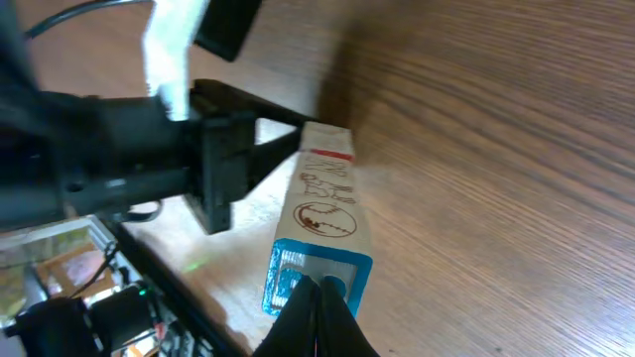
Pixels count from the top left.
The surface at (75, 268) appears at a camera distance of 180.1 centimeters.
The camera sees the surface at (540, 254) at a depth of 17.5 centimeters.
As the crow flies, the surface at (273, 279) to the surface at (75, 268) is 222.0 centimeters.
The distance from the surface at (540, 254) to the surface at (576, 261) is 1.6 centimeters.
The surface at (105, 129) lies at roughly 14.8 centimeters from the camera.
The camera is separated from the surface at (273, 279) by 9.6 centimeters.
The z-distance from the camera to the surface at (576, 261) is 16.5 centimeters.
